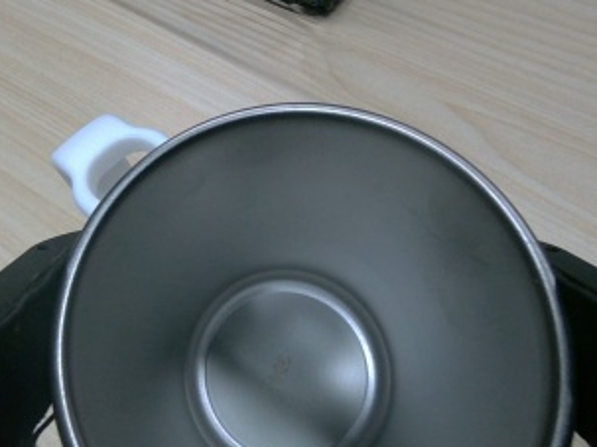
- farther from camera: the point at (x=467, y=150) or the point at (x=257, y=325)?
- The point at (x=467, y=150).
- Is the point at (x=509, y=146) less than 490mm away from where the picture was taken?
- Yep.
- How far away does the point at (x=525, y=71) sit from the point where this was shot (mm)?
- 236mm.
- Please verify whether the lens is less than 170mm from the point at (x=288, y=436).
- Yep.
